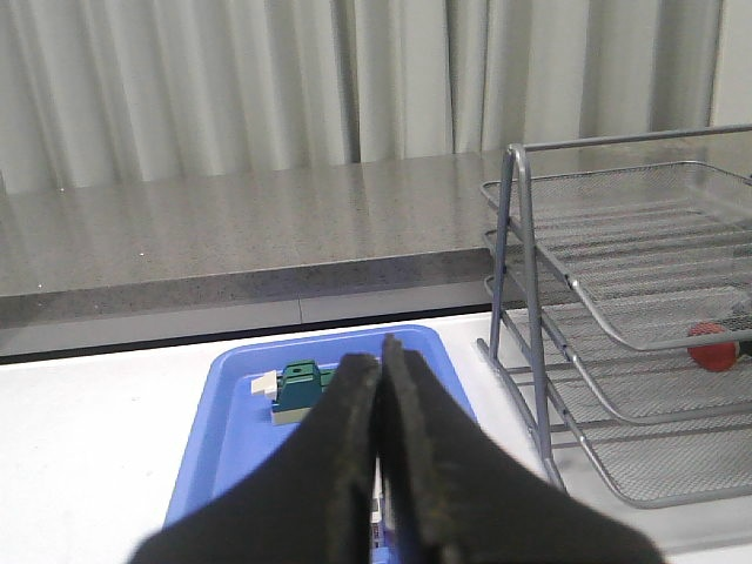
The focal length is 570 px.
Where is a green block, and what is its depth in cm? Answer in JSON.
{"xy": [303, 385], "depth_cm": 57.2}
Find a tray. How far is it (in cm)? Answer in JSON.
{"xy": [223, 413], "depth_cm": 59.4}
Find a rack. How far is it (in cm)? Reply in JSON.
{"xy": [610, 223], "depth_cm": 61.4}
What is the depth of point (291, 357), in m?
0.676
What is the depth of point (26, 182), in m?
1.244
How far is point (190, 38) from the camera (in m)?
1.141
